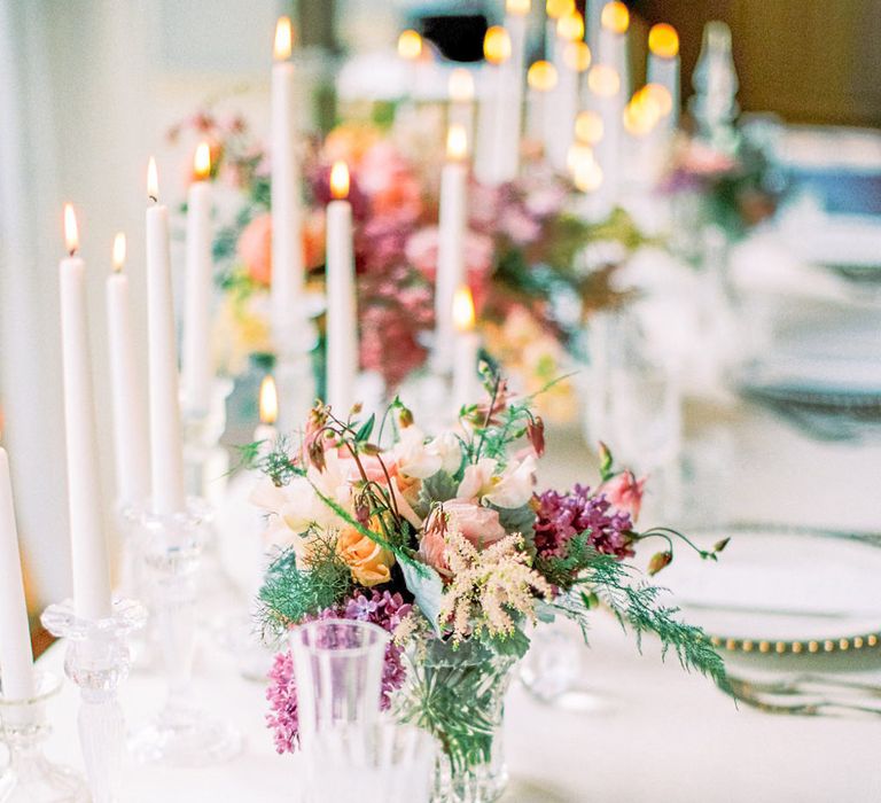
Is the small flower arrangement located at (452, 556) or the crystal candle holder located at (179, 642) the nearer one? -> small flower arrangement
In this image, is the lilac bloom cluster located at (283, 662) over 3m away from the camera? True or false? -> False.
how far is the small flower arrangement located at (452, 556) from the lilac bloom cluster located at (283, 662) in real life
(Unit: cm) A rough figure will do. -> 13
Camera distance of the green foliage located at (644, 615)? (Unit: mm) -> 1259
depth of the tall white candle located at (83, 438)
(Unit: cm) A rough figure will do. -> 125
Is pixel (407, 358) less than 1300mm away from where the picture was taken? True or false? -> False.
